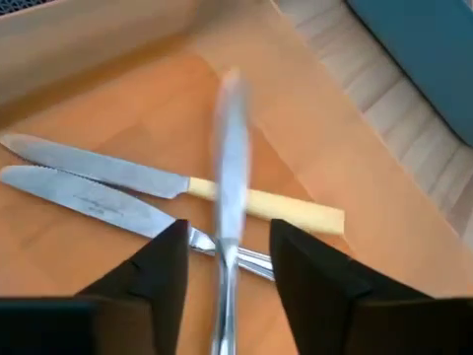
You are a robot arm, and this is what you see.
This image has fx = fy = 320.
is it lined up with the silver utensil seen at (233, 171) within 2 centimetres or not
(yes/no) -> yes
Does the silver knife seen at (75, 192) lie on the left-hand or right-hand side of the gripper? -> left
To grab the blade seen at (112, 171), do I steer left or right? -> left
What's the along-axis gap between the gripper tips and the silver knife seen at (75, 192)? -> 5.9 centimetres
